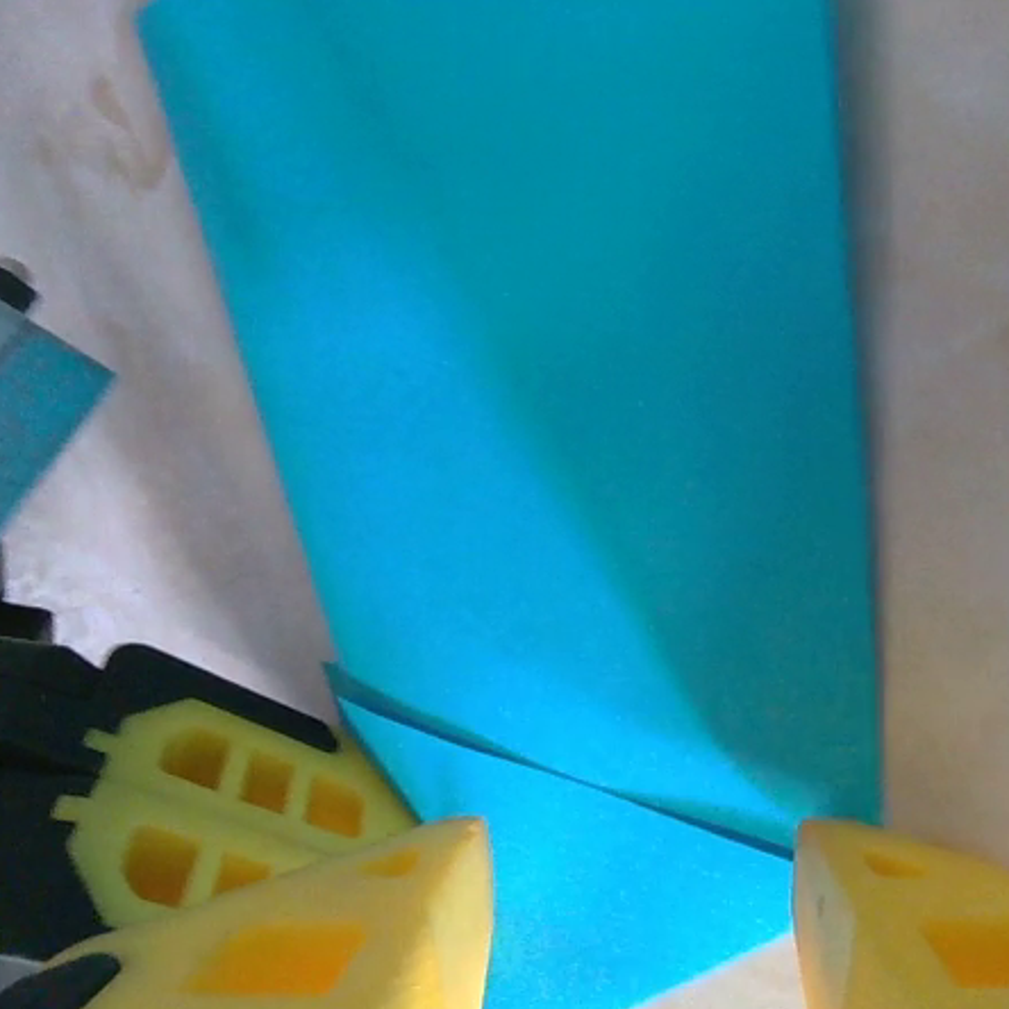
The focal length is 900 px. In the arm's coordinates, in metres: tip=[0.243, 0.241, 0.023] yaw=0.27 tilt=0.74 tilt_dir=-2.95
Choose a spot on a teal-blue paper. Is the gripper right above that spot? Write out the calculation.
Teal-blue paper: at (526, 230)
Going straight down, the gripper lands at: (723, 799)
Error right in the image: about -0.028 m
Error up in the image: about 0.061 m
Image right, in the arm's axes = (cos(yaw), sin(yaw)) = (cos(0.27), sin(0.27)) = (0.964, 0.267)
Image up, in the arm's axes = (-sin(yaw), cos(yaw)) = (-0.267, 0.964)
Move = error right * image right + error up * image up = -0.028 * (0.964, 0.267) + 0.061 * (-0.267, 0.964) = (-0.043, 0.051) m
Goal = tip + move = (0.243, 0.241) + (-0.043, 0.051) = (0.200, 0.292) m
Length of the move = sqrt((-0.043)^2 + 0.051^2) = 0.067 m
Lined up (within 0.02 m)? 0.067 >= 0.02, so no
